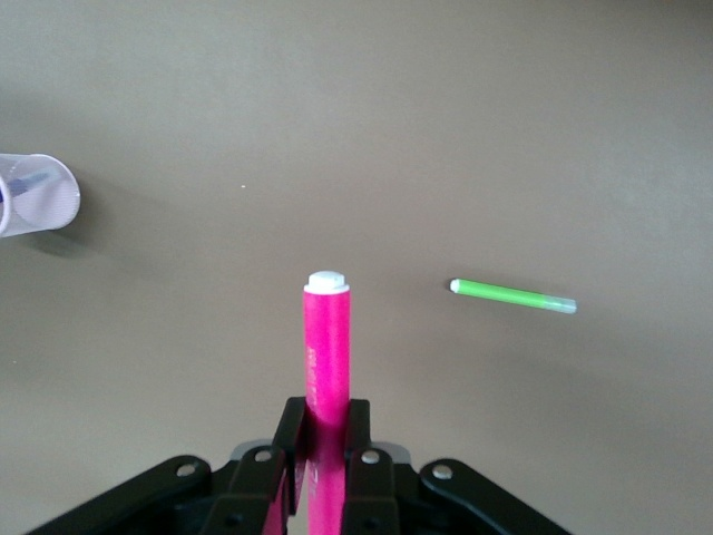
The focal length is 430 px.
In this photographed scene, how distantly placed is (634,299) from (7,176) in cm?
62.8

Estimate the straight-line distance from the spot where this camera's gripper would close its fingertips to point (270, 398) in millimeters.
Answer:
374

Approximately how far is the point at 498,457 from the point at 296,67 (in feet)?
1.607

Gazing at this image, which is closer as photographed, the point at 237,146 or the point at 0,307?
the point at 237,146

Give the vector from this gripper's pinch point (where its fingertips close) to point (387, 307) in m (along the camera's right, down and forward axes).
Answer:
(0.042, -0.018, 0.314)

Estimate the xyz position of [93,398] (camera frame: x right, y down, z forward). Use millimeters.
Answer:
(-330, 160, 529)

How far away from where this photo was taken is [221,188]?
18.14 inches

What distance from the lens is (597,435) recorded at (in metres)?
0.495

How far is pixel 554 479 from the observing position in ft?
1.679

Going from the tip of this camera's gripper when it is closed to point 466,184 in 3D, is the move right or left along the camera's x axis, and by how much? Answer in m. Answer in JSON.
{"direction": "right", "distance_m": 0.121}

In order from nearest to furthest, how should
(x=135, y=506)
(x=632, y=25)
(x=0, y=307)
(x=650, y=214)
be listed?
(x=135, y=506), (x=632, y=25), (x=650, y=214), (x=0, y=307)

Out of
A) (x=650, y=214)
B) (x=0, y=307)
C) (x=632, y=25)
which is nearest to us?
(x=632, y=25)

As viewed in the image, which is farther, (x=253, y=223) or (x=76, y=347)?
(x=76, y=347)

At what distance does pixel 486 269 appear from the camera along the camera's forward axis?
0.461 metres

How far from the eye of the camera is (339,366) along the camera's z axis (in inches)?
5.65

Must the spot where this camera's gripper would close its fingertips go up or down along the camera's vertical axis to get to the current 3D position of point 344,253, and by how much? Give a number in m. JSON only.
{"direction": "up", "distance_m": 0.077}

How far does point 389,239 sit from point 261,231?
0.139 m

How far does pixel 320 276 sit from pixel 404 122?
13.01 inches

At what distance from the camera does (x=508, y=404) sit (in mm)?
494

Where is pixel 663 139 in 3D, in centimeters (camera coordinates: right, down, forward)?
(30.0, -12.8, 42.1)

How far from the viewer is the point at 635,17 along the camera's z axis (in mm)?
399

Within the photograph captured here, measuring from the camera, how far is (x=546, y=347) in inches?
18.74

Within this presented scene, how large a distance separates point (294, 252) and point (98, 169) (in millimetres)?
231

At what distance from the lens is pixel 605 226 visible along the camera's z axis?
443 millimetres

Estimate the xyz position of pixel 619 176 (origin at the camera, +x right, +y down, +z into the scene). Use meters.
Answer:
(0.263, -0.093, 0.432)

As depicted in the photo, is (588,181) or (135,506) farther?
(588,181)

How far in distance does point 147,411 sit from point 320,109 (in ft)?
1.359
